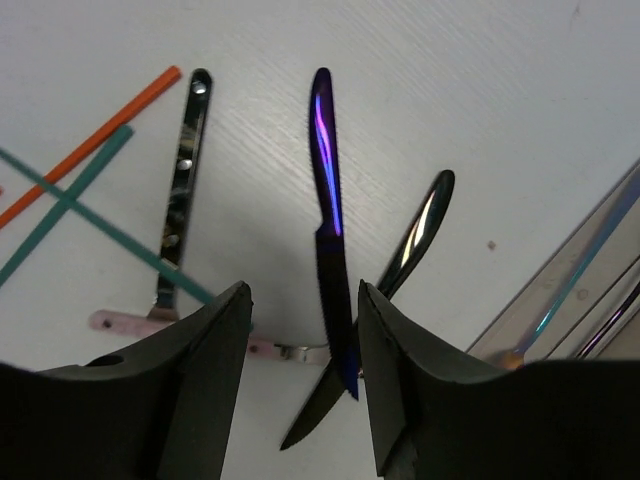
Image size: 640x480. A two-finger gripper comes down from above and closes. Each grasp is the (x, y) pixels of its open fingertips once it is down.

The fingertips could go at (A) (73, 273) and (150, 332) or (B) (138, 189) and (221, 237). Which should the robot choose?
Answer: B

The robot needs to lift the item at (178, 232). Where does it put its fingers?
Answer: [[149, 203], [209, 230]]

